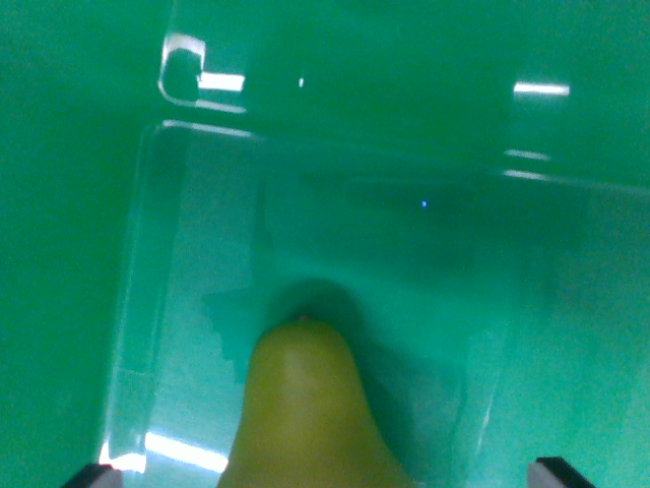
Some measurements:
Input: Find the depth of point (546, 159).
Output: 0.188 metres
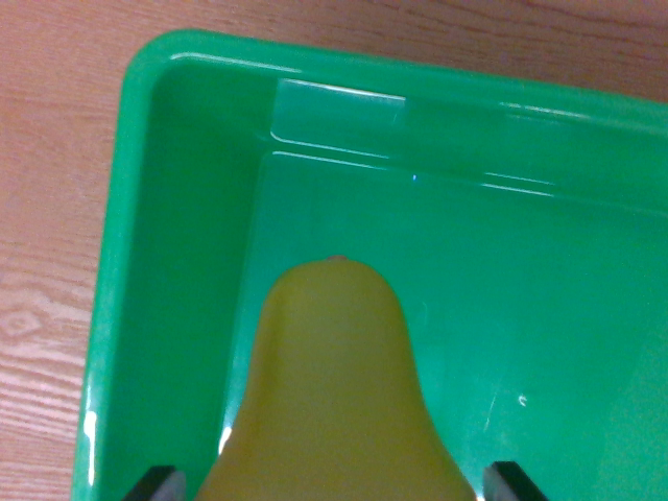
Input: Find the depth of point (166, 410).
Output: 0.296 metres
